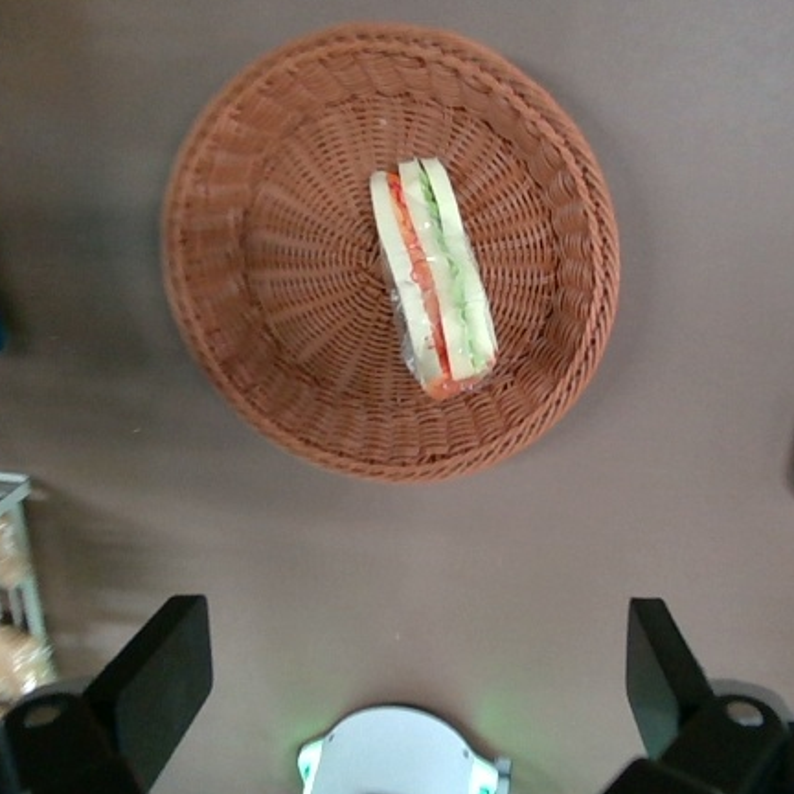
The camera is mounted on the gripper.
The basket at (271, 278) — left of the gripper or not?
Answer:
yes
wrist camera vertical offset from the gripper's centerline to the sandwich at (431, 278)
I need it in cm. No need to be exact.
Answer:
up 7cm
Along the gripper's pointing direction, would the sandwich at (431, 278) lie beyond a 60cm advance?
Answer:
no
What's the approach distance from the fingertips to the basket at (271, 278) in cm? No need to be exact.
Answer:
approximately 36cm
